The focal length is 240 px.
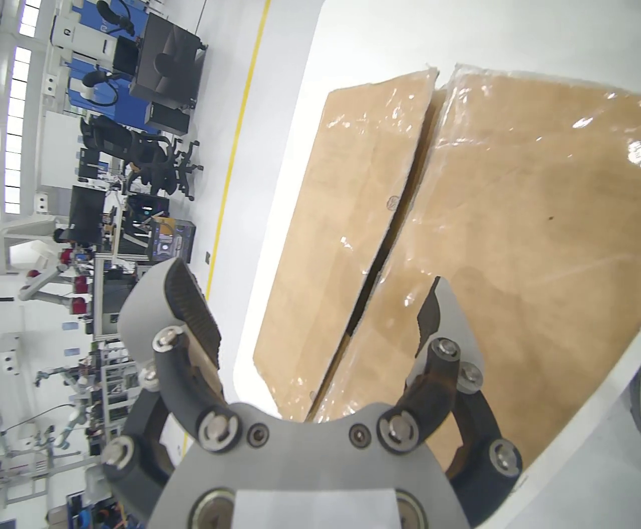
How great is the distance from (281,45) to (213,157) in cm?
120.7

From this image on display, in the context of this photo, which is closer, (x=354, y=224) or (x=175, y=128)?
(x=354, y=224)

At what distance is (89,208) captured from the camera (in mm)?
2745

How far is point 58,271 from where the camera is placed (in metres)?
2.765

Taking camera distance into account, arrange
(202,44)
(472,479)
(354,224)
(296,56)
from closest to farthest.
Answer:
1. (472,479)
2. (354,224)
3. (296,56)
4. (202,44)

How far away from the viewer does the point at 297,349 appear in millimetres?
242

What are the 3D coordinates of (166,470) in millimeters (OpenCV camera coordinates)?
(-42, 59, 64)

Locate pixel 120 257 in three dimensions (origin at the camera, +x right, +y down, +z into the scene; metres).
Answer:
(-2.169, -0.113, 2.625)

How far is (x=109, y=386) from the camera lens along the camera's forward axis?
3.930 m

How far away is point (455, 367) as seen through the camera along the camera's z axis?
3.12 inches

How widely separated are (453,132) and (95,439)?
19.775 ft

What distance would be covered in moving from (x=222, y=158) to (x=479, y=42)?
7.758 feet

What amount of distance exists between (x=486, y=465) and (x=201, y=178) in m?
3.064

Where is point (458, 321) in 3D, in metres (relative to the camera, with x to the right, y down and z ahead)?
(0.060, 0.022, 0.096)

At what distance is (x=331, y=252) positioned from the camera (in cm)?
21.4

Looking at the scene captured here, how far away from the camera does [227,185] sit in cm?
214.7

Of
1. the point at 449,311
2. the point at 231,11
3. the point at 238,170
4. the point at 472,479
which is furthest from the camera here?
the point at 231,11

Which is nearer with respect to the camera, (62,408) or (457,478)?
(457,478)

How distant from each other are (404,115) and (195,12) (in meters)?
5.006

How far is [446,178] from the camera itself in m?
0.143

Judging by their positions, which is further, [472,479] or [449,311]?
[449,311]

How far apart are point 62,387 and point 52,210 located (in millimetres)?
3424

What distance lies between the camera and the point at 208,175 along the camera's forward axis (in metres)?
2.493
